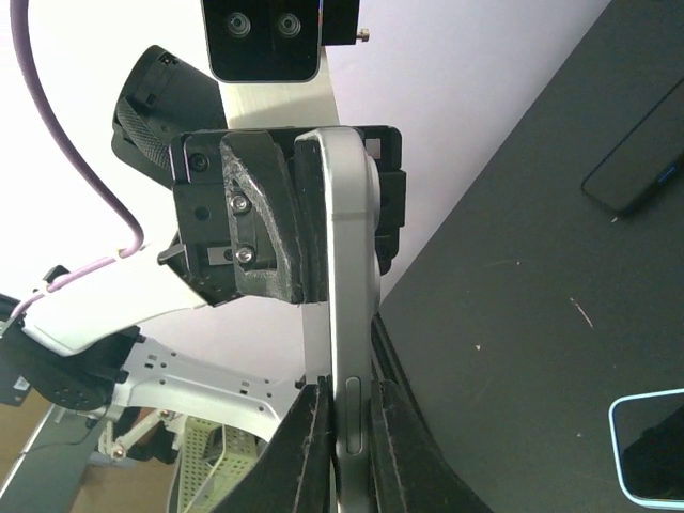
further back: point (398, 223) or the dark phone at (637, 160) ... the dark phone at (637, 160)
